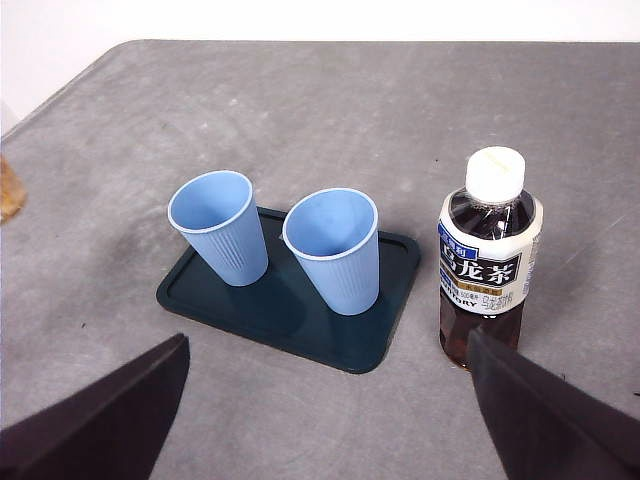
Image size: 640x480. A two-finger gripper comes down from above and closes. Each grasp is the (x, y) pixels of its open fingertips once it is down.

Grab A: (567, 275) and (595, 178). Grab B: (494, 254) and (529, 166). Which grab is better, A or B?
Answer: B

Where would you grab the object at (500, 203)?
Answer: [[438, 204], [548, 213]]

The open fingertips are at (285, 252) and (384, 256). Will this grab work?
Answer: Yes

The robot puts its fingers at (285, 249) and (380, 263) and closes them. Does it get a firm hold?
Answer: Yes

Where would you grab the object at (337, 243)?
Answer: [[287, 256], [384, 228]]

